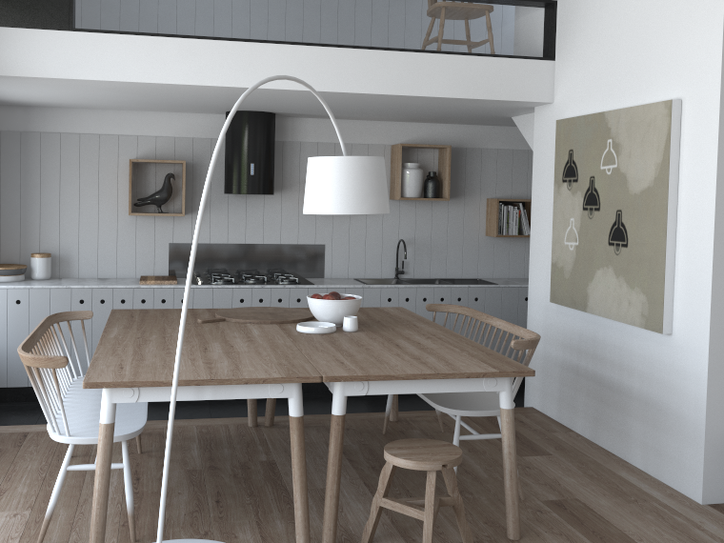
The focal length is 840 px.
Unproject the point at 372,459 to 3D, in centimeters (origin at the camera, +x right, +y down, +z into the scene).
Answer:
(6, 106, 480)

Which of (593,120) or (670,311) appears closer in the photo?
(670,311)

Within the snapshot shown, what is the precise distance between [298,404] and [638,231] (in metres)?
2.26

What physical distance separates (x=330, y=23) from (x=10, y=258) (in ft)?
11.0

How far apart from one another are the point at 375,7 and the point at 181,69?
134 centimetres

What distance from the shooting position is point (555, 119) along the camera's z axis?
5.73m

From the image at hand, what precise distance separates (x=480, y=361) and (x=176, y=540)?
152cm

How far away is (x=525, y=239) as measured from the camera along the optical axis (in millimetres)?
7857

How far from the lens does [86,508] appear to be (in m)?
3.96

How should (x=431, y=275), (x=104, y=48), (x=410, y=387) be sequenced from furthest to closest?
(x=431, y=275), (x=104, y=48), (x=410, y=387)

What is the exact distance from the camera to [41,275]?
6690mm

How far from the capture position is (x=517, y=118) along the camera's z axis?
22.1 feet

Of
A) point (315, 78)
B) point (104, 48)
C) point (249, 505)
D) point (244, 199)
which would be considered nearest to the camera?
point (249, 505)

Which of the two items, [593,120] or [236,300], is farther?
[236,300]

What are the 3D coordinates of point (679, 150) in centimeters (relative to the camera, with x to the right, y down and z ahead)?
(165, -63, 438)

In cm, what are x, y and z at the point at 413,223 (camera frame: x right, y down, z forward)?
(47, -44, 758)

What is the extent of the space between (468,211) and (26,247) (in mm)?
3829

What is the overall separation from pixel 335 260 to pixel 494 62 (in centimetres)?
250

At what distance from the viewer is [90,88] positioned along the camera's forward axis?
5446mm

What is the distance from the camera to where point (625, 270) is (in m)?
4.79

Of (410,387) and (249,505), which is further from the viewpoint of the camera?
(249,505)

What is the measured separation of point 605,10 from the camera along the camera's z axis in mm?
5083

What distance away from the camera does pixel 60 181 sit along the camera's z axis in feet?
22.4
